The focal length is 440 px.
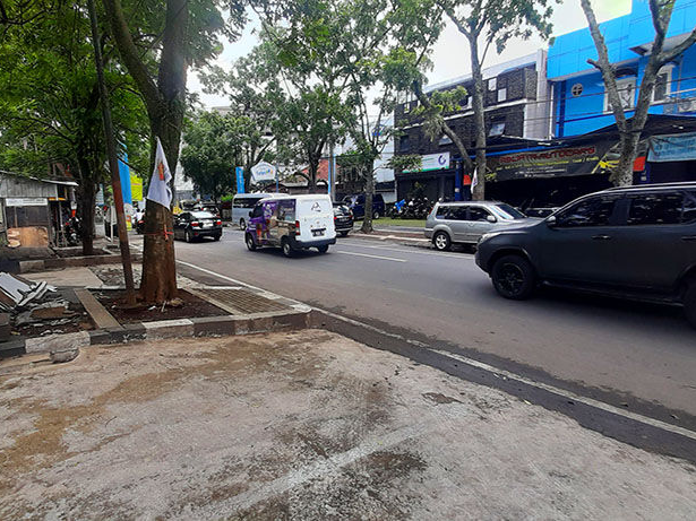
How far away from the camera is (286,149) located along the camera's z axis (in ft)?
82.5

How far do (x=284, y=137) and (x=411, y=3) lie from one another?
908 cm

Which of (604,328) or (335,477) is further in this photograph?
(604,328)

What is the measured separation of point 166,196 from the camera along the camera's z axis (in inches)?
234

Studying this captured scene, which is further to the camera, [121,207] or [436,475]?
[121,207]

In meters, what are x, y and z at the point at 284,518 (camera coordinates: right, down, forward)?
(-0.34, 1.33, 2.27)

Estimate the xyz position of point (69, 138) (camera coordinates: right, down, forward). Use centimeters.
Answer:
(-774, -339, 1151)

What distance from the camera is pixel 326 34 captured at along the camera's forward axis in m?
7.69

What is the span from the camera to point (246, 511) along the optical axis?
2291 mm

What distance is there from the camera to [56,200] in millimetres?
21010

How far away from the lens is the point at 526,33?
16.4 m

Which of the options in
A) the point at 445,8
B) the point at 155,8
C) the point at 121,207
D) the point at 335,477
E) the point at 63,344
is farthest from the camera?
the point at 445,8

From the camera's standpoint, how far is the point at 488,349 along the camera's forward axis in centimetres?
548

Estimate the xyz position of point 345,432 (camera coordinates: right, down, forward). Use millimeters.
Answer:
(-36, 1237, 3212)

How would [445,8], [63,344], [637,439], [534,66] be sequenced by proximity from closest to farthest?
1. [637,439]
2. [63,344]
3. [445,8]
4. [534,66]

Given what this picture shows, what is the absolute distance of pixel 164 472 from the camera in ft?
8.36

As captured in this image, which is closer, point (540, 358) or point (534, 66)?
point (540, 358)

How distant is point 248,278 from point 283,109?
13.3 meters

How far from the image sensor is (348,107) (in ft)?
64.5

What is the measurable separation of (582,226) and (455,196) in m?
21.4

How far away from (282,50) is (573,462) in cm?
777

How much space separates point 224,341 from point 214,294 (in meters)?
2.67

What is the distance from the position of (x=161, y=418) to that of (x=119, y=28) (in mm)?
5261
